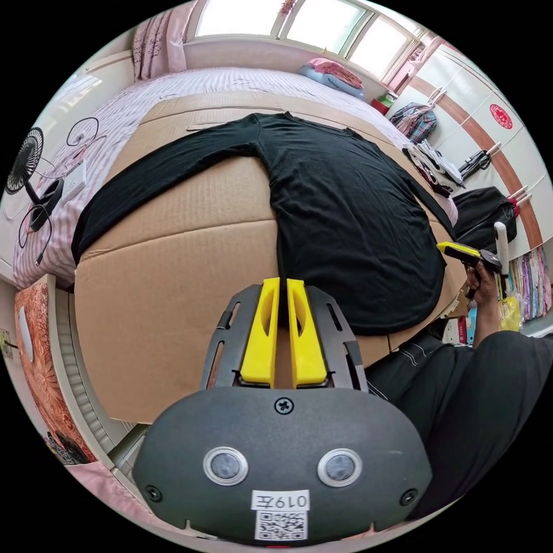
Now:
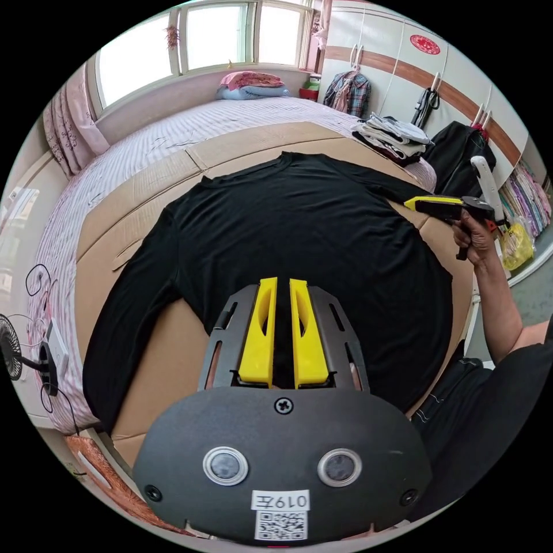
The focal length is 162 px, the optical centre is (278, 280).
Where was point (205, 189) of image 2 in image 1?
[287, 118]
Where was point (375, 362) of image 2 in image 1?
[383, 263]
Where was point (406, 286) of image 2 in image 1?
[411, 237]
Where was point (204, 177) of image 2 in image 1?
[287, 112]
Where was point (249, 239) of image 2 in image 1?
[313, 152]
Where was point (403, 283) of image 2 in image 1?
[409, 233]
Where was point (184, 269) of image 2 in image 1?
[261, 144]
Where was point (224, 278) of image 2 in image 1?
[291, 159]
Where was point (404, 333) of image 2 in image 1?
[405, 263]
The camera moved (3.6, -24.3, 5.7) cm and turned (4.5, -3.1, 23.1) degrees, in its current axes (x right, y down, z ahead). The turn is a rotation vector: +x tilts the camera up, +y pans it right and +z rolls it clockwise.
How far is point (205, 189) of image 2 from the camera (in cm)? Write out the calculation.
Same point in image 1: (287, 118)
Lens distortion: too large to triangulate
Depth ≈ 38.1 cm
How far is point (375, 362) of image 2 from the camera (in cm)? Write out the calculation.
Same point in image 1: (383, 263)
Lens distortion: too large to triangulate
Depth ≈ 23.6 cm
